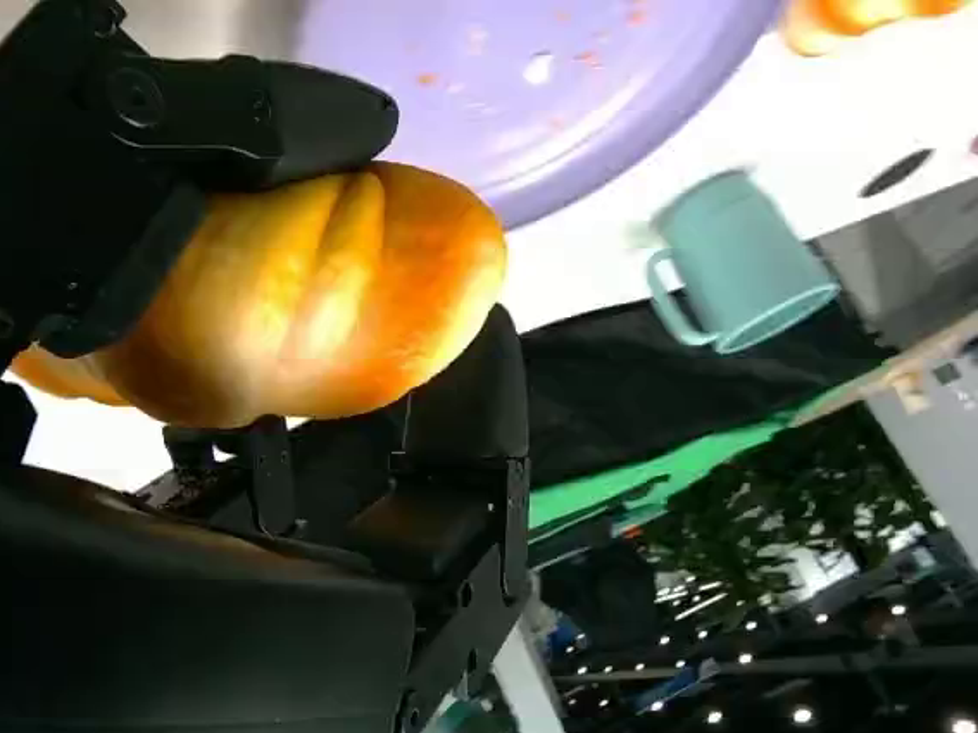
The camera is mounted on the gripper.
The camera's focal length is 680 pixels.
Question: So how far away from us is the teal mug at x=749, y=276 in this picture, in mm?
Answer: ~403 mm.

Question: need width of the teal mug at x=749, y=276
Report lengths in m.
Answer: ~0.092 m.

